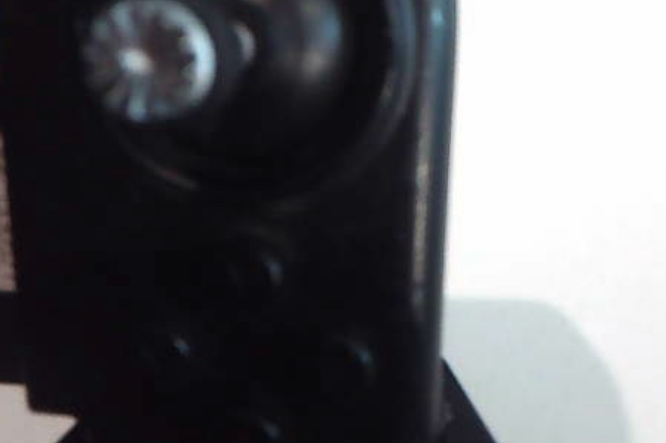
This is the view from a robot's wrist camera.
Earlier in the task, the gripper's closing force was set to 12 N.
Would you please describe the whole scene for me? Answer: A dark object fills the left and middle of the view, with a shiny ridged round part near the top and several small glints lower down. To the right is a bright white area with a rounded pale grey shape at the bottom. The image is out of focus, so it is hard to say exactly what the object is.
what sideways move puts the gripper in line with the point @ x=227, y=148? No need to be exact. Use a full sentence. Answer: The lateral shift required before the jaws line up with the point @ x=227, y=148 is 4 mm to the left.
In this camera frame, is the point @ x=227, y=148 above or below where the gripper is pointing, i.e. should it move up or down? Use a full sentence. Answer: In the wrist camera image, pointing straight at the point @ x=227, y=148 requires the gripper to move up.
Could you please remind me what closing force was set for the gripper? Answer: The closing force was set to 12 N.
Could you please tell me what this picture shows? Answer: It shows a blurry close-up of a black object with a round, ridged silvery part near its top, in front of a pale background.
